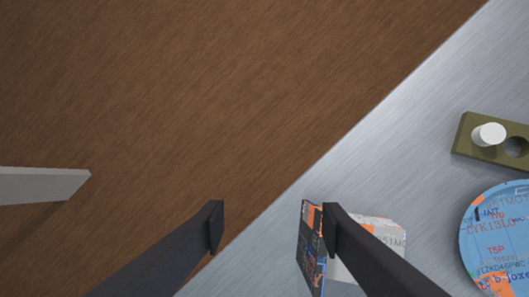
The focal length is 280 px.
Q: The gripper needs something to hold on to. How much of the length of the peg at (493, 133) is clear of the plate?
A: about 19 millimeters
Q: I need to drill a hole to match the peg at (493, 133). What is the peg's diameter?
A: about 22 millimeters
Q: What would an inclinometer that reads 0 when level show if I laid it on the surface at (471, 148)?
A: about 0 degrees
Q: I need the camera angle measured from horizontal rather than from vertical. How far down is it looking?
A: about 75 degrees
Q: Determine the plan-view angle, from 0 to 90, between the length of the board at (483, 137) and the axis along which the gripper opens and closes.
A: about 17 degrees
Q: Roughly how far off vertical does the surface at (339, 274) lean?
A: about 90 degrees
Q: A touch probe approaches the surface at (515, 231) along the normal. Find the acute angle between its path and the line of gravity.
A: about 0 degrees
